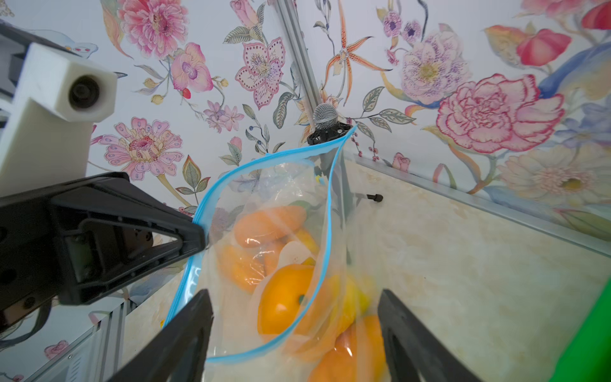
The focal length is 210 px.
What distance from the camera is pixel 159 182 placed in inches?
21.09

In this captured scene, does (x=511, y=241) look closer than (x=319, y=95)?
Yes

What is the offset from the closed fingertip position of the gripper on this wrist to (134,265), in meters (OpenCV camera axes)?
(-0.104, -0.002, 0.040)

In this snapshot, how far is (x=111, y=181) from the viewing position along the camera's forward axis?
141 mm

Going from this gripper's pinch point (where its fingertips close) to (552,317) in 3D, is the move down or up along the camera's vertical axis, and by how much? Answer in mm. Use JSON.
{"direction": "down", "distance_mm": 106}

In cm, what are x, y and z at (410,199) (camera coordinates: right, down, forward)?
(24.9, 3.3, 47.5)

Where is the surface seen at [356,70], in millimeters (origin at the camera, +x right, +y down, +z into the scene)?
(139, -251, 511)

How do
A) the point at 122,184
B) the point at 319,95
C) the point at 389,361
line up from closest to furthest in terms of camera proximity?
the point at 389,361
the point at 122,184
the point at 319,95

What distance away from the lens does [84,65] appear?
0.366 feet

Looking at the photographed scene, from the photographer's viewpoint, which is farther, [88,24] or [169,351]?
[88,24]

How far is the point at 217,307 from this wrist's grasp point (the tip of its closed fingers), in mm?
325

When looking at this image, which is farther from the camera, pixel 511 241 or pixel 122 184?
pixel 511 241

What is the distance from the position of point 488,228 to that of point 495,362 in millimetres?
194

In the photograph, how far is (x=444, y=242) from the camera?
0.381 m

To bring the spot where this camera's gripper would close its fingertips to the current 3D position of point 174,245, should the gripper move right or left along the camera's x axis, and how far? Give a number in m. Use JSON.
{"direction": "left", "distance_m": 0.078}

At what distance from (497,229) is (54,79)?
0.541m

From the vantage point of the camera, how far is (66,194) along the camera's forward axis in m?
0.116

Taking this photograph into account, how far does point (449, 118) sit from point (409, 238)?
22.3cm

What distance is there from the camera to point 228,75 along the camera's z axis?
21.30 inches

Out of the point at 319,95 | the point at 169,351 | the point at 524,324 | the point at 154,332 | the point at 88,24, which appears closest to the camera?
the point at 169,351

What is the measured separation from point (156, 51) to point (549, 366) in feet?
2.523

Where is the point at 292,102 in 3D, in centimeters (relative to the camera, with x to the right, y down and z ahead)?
(-1.9, -23.3, 65.7)

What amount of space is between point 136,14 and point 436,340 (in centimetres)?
61.7

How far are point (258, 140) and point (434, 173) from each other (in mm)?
469

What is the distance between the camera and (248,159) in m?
0.643

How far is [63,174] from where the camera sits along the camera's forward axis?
0.432ft

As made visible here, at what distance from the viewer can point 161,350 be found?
64mm
